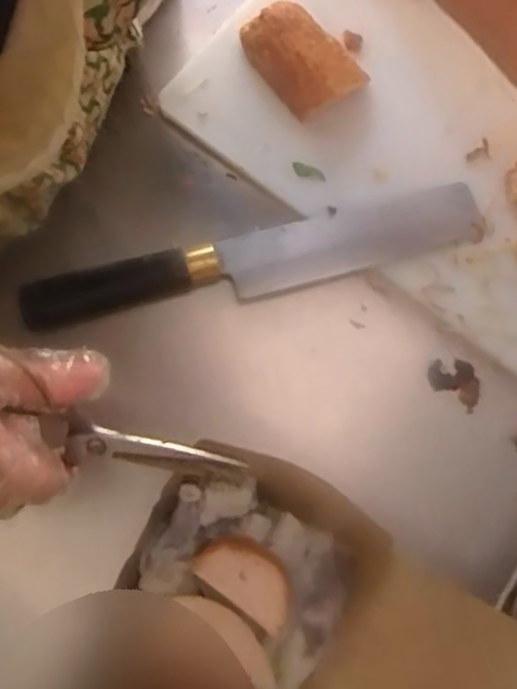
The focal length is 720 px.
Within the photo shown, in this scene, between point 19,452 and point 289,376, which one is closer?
point 19,452

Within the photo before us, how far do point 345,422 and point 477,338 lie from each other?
0.10 m

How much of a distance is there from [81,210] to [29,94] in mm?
248

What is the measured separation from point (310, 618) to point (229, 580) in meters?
0.05

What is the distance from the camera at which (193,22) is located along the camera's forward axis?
512 millimetres

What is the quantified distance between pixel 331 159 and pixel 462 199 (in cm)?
9.3

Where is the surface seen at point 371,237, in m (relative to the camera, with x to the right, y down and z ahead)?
(0.076, -0.072, 0.479)

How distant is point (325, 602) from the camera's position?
1.383 ft

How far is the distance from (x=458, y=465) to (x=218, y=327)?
0.18m

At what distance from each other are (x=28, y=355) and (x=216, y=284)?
0.511 feet

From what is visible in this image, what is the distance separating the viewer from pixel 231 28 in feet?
1.65

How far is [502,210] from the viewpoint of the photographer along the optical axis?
1.570 ft

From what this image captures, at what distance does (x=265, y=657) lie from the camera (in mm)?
406

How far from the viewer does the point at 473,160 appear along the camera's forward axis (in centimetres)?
48.7

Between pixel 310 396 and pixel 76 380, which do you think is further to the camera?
pixel 310 396

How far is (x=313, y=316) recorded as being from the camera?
0.48 metres

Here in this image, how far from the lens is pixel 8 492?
1.132 ft

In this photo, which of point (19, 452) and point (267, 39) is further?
point (267, 39)

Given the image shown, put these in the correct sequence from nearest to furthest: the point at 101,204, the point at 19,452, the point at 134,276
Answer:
the point at 19,452
the point at 134,276
the point at 101,204

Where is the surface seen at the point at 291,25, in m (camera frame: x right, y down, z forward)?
(0.023, -0.216, 0.468)

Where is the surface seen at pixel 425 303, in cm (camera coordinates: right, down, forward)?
(10.9, -2.7, 47.3)

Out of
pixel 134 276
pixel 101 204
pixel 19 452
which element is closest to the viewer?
pixel 19 452

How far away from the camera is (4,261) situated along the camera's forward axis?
49.5 cm
